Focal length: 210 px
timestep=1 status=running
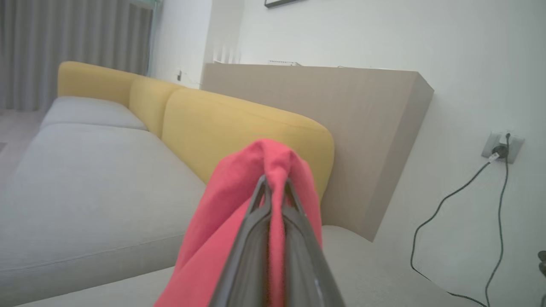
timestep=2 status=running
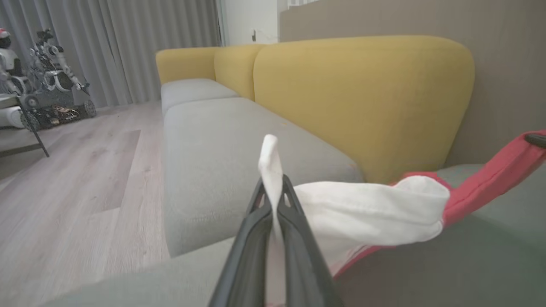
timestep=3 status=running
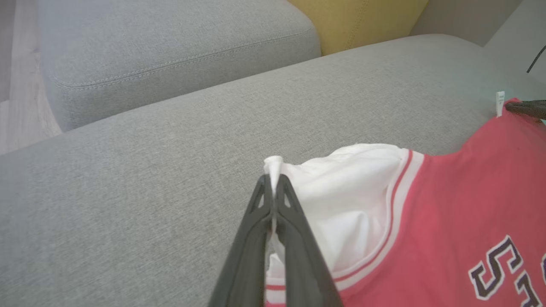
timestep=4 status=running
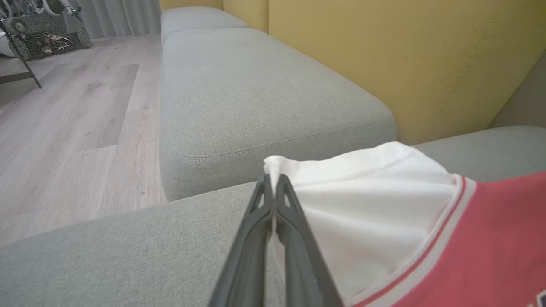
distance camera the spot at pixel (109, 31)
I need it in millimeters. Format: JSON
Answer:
{"result_mm": 2508}
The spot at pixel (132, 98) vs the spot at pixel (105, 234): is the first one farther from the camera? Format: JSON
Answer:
{"result": true}
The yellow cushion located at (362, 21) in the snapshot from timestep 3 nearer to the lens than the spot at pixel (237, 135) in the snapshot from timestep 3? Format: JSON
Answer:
{"result": false}
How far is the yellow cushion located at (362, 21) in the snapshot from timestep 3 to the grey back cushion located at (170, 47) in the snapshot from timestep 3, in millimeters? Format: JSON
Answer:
{"result_mm": 427}
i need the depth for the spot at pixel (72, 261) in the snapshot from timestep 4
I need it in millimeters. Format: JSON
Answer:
{"result_mm": 194}
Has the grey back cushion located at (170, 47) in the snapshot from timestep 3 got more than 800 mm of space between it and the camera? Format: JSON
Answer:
{"result": false}
